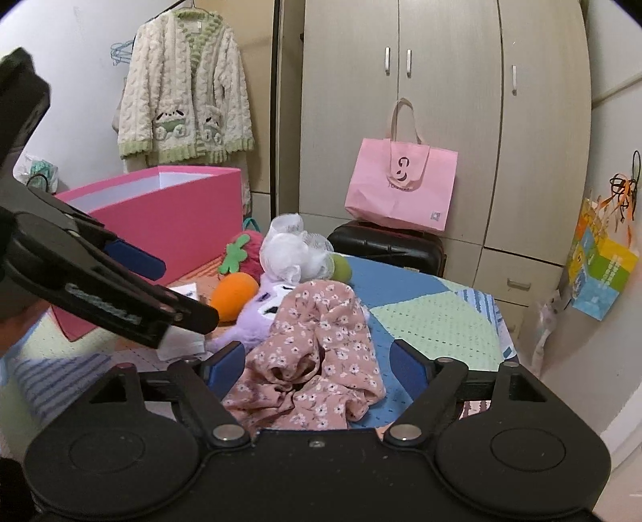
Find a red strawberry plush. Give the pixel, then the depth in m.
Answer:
[240,251], 0.303 m

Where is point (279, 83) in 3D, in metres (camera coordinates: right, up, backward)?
(-0.149, 0.818, -1.050)

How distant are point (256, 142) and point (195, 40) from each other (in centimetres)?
54.6

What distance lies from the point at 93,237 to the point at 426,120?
956 mm

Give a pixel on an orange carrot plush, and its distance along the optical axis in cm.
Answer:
[233, 295], 25.2 cm

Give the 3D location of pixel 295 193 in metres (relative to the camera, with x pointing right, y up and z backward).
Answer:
(-0.096, 0.402, -1.359)

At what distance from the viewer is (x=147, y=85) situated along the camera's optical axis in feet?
2.41

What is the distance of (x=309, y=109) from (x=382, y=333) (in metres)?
0.96

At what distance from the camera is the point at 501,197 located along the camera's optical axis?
2.671ft

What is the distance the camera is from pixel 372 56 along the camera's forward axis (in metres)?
0.78

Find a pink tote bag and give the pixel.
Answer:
[401,184]

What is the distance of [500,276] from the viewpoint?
3.015ft

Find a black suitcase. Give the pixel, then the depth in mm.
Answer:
(388, 245), 834 mm

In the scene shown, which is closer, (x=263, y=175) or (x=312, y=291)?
(x=312, y=291)

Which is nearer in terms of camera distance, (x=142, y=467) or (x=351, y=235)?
(x=142, y=467)

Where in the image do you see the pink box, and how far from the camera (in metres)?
(168,224), 0.294 metres

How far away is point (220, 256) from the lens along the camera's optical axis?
1.267ft

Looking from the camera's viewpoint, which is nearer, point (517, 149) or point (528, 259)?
point (517, 149)

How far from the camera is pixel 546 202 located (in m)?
0.74

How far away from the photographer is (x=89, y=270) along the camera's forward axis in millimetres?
89

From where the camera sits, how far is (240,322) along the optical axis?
222 mm

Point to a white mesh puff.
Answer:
(292, 252)

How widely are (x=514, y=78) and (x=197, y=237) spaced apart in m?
1.00
